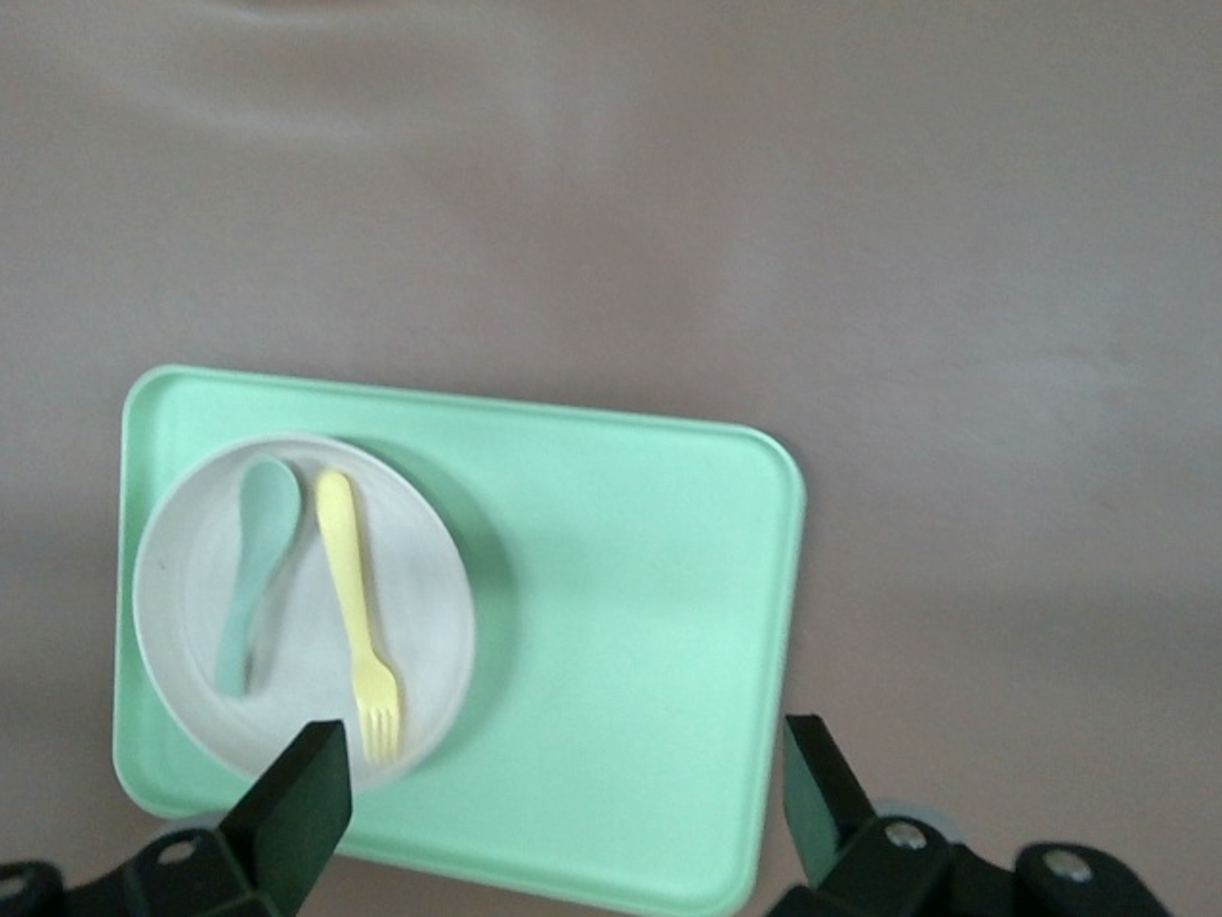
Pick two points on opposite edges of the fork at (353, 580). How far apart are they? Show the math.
Actual size ≈ 16.3 cm
Edges: (331, 468), (389, 760)
Size in the image = √((389 − 331)² + (760 − 468)²) = 298 px
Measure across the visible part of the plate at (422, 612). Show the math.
Actual size ≈ 18.9 cm
Edges: (134, 612), (472, 612)
Size in the image = 472 − 134 = 338 px
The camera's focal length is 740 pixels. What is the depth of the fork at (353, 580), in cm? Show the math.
Depth = focal length × actual size ÷ size in the image = 740 × 16.3 ÷ 298 = 40.5 cm
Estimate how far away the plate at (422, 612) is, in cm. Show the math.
Depth = focal length × actual size ÷ size in the image = 740 × 18.9 ÷ 338 = 41.4 cm
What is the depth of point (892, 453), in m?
0.364
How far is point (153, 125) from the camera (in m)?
0.408
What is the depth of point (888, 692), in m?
0.375
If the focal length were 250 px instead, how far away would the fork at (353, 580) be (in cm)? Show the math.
Depth = focal length × actual size ÷ size in the image = 250 × 16.3 ÷ 298 = 13.7 cm
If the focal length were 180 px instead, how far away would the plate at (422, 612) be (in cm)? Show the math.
Depth = focal length × actual size ÷ size in the image = 180 × 18.9 ÷ 338 = 10.1 cm
